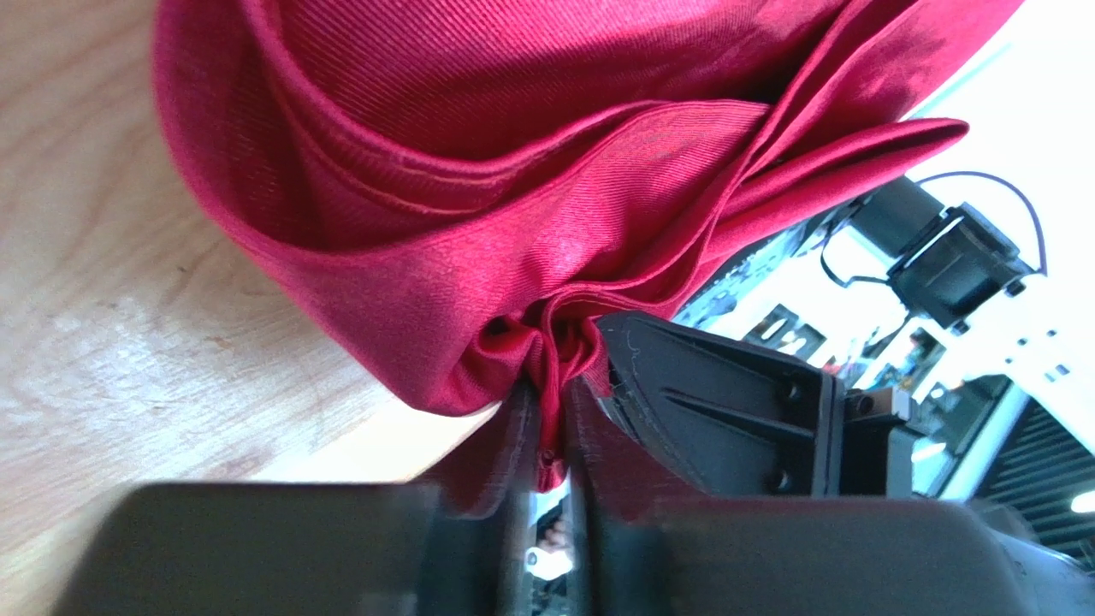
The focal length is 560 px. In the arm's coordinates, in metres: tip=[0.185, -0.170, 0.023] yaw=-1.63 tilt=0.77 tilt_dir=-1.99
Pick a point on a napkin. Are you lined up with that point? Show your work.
Napkin: pixel (514, 154)
Where the gripper would land if it went straight down: (505, 333)
Offset right in the image ≈ 0.001 m
Offset up in the image ≈ 0.081 m
Image right, in the arm's axes = (cos(yaw), sin(yaw)) = (cos(-1.63), sin(-1.63)) = (-0.059, -0.998)
Image up, in the arm's axes = (-sin(yaw), cos(yaw)) = (0.998, -0.059)
Move = offset right × image right + offset up × image up = 0.001 × (-0.059, -0.998) + 0.081 × (0.998, -0.059) = (0.081, -0.006) m
Goal = tip + move = (0.185, -0.170) + (0.081, -0.006) = (0.266, -0.176) m
Length of the move = √(0.081² + (-0.006)²) = 0.081 m
Lined up (within 0.02 m)? 0.081 ≥ 0.02, so no
